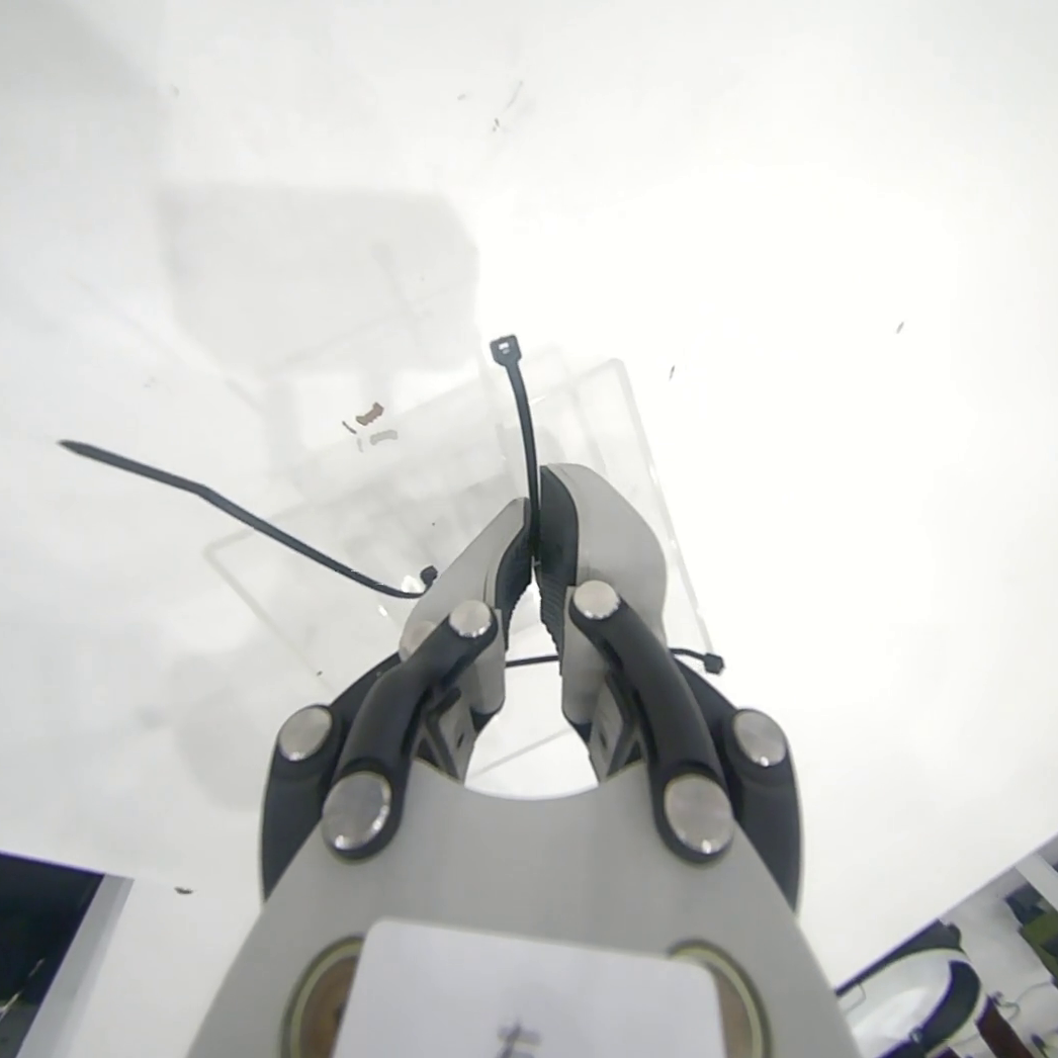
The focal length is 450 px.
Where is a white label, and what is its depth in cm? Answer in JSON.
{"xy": [431, 991], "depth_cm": 4.4}
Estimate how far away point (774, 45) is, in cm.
10.9
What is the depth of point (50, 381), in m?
0.107
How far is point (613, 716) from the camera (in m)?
0.079
